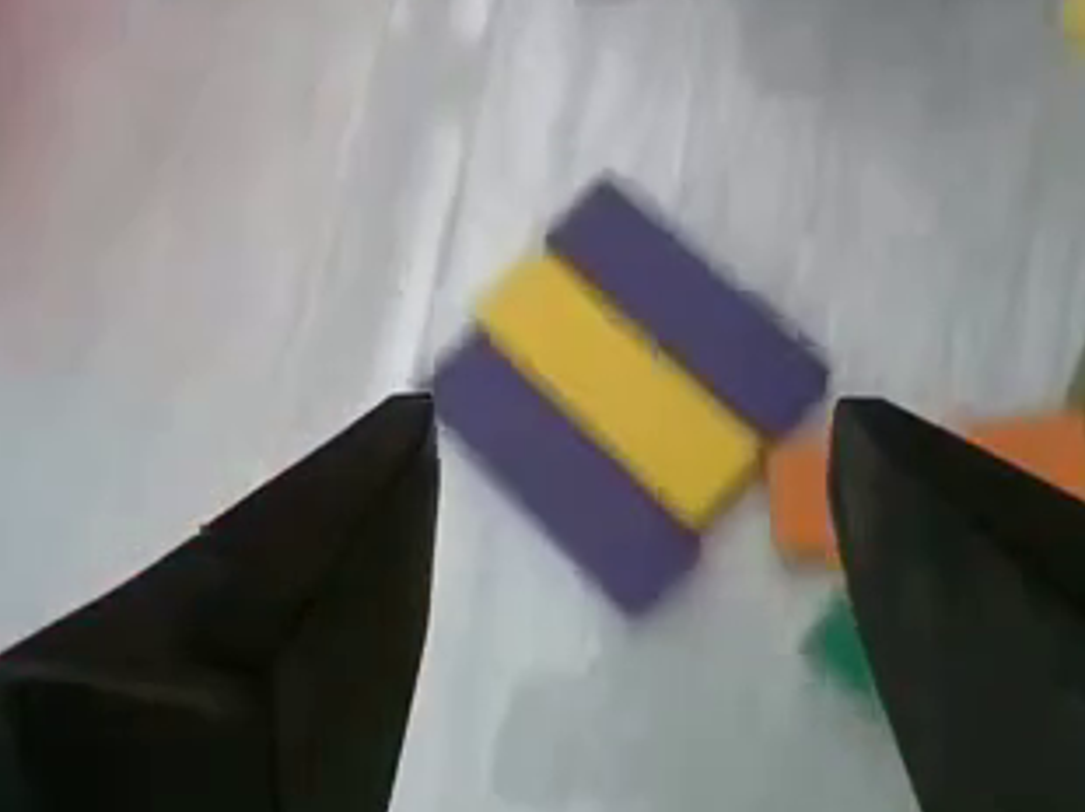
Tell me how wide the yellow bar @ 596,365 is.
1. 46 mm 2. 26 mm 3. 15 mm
2
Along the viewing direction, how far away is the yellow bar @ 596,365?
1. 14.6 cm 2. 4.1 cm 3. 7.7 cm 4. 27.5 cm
4
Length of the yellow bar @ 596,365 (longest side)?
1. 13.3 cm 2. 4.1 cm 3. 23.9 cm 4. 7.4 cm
4
